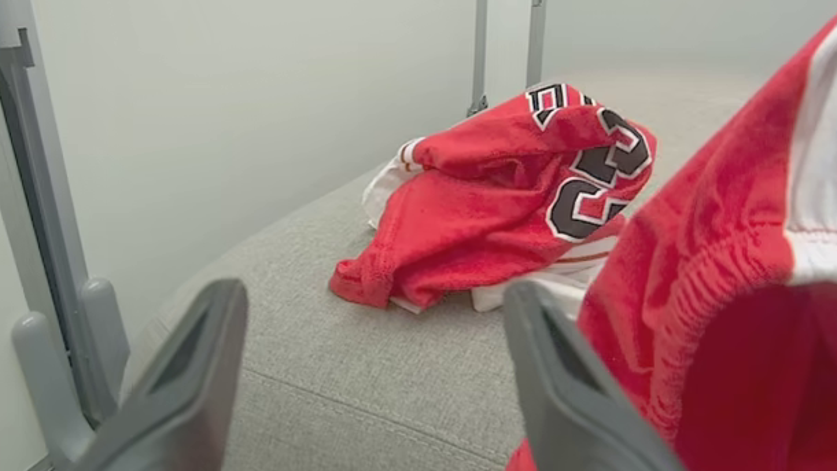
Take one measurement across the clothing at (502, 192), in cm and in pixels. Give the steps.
Real span ≈ 14.1 cm
Edge pixels: (451, 291), (559, 84)
Apparent span = √((559 − 451)² + (291 − 84)²) = 233 px
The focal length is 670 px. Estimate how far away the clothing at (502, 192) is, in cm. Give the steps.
Distance from the camera = focal length × real span ÷ apparent span = 670 × 14.1 ÷ 233 = 40.5 cm
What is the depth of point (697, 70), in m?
1.025
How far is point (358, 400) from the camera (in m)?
0.372
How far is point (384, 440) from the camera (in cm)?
35.6
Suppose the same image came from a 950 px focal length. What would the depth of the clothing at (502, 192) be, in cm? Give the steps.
Distance from the camera = focal length × real span ÷ apparent span = 950 × 14.1 ÷ 233 = 57.5 cm
